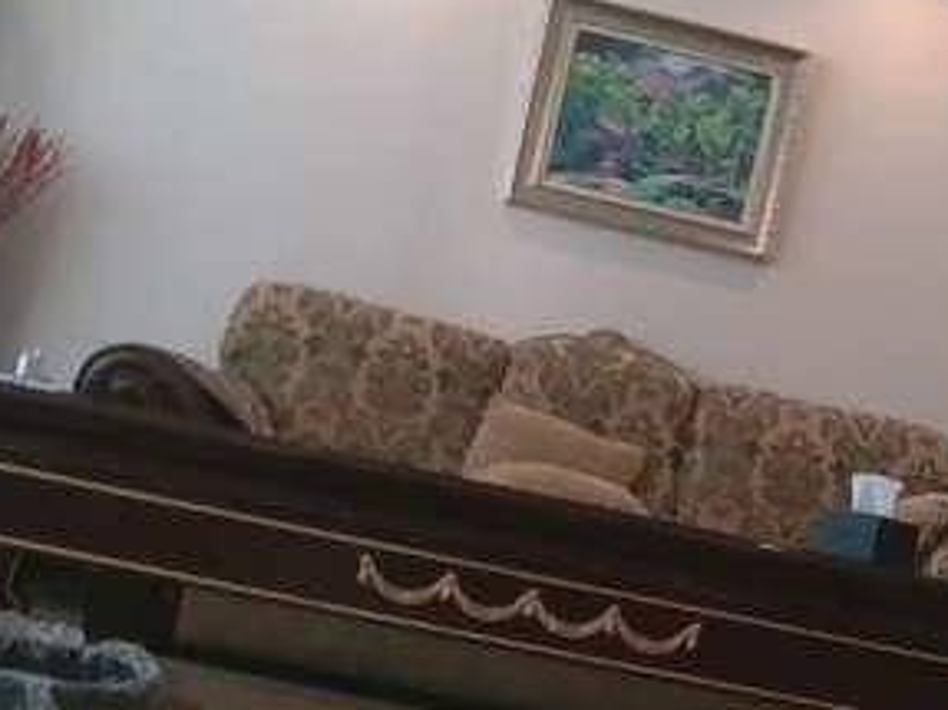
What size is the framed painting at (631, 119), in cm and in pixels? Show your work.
Real size ~ 78.9 cm
Endpoints: (532, 97), (786, 155)
Apparent size = sqrt((786 - 532)**2 + (155 - 97)**2) = 261 px
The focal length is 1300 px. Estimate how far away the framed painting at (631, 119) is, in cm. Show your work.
Depth = focal length * real size / apparent size = 1300 * 78.9 / 261 = 393.0 cm
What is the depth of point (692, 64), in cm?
392.3
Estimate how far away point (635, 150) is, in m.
3.916
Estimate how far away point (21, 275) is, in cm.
376.4
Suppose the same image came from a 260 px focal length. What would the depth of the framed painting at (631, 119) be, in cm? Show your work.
Depth = focal length * real size / apparent size = 260 * 78.9 / 261 = 78.6 cm
